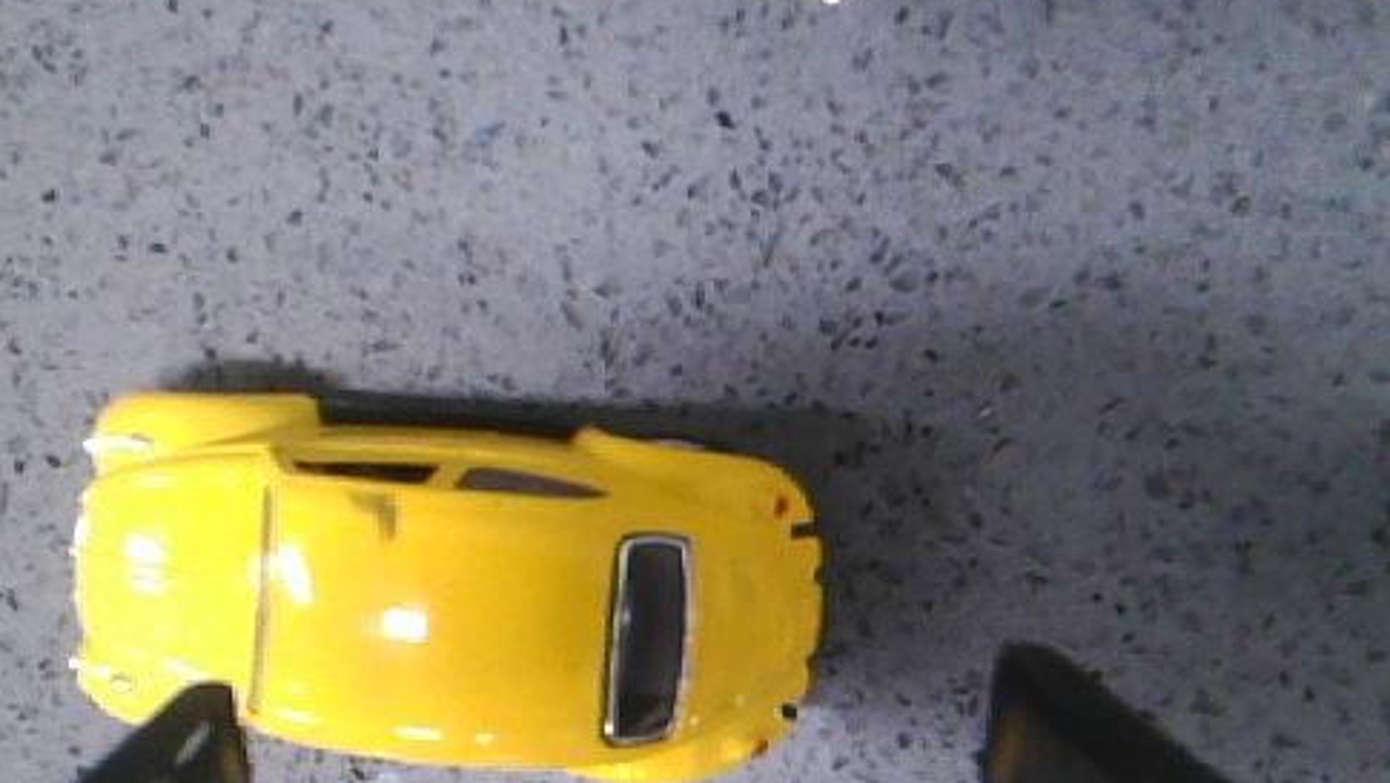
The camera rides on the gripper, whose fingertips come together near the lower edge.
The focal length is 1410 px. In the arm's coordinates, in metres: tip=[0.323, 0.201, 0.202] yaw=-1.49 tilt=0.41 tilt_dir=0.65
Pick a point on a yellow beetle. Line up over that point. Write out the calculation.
Yellow beetle: at (591, 603)
Spot straight below the gripper: (753, 625)
Offset right in the picture ≈ -0.018 m
Offset up in the picture ≈ 0.004 m
Picture right, in the arm's axes = (cos(yaw), sin(yaw)) = (cos(-1.49), sin(-1.49)) = (0.081, -0.997)
Picture up, in the arm's axes = (-sin(yaw), cos(yaw)) = (0.997, 0.081)
Move = offset right × picture right + offset up × picture up = -0.018 × (0.081, -0.997) + 0.004 × (0.997, 0.081) = (0.003, 0.018) m
Goal = tip + move = (0.323, 0.201) + (0.003, 0.018) = (0.326, 0.219) m
Length of the move = √(0.003² + 0.018²) = 0.018 m
Lined up to begin with (within 0.02 m)? 0.018 < 0.02, so yes
